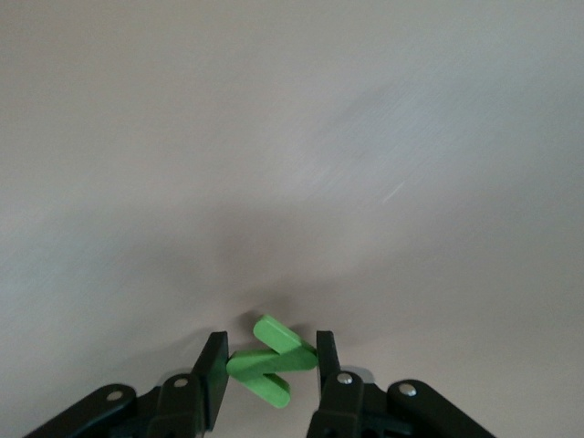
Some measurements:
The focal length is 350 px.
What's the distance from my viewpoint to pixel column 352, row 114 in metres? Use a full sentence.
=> The range from the camera to pixel column 352, row 114 is 0.169 metres.
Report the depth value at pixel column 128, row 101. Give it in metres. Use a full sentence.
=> The estimated depth of pixel column 128, row 101 from the camera is 0.163 metres.
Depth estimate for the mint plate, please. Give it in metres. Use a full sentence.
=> I'd need a view that shows the mint plate, and this one doesn't.
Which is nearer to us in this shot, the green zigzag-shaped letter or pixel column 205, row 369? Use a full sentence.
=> Of the two, the green zigzag-shaped letter and pixel column 205, row 369, the one nearest the camera is pixel column 205, row 369.
